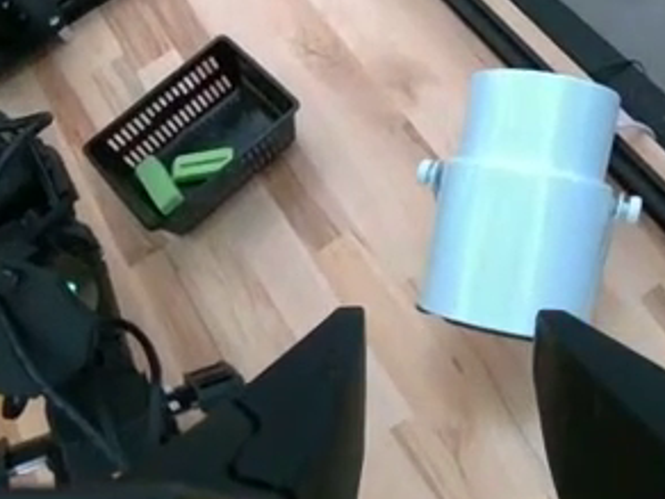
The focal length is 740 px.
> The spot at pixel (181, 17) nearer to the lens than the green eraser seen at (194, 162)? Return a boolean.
False
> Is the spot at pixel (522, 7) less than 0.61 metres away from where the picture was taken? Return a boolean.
False
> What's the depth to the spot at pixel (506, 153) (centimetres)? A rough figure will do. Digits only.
41
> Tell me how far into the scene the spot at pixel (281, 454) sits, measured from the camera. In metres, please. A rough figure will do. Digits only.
0.07
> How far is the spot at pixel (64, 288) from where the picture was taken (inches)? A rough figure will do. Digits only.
17
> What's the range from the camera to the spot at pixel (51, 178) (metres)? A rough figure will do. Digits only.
0.45
